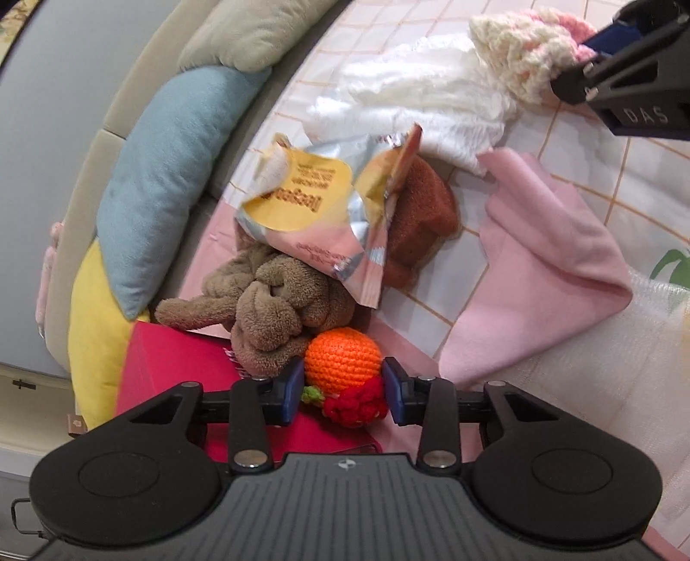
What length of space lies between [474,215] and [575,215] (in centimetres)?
6.4

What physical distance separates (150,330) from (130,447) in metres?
0.112

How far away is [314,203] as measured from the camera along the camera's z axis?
15.6 cm

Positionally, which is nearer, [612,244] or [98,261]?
[612,244]

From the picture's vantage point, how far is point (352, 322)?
19.9 cm

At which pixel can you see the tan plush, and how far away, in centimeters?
(276, 306), 15.3 centimeters

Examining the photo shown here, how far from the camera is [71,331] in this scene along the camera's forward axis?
54.8 centimetres

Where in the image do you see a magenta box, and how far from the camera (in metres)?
(172, 367), 0.134 metres

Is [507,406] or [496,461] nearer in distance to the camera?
[496,461]

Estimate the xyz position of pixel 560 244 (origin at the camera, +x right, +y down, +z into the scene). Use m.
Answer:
(0.085, -0.018, 0.108)

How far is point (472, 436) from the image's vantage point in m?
0.137

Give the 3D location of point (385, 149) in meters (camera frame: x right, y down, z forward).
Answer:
(0.018, -0.066, 0.142)

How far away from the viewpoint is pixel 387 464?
0.059m

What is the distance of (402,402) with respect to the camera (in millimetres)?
102

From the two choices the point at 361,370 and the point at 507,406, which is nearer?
the point at 507,406

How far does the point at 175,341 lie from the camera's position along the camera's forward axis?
0.155m

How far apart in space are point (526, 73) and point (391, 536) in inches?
7.49

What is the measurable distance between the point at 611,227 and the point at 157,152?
50.4 centimetres

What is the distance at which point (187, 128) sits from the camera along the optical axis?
1.201 ft
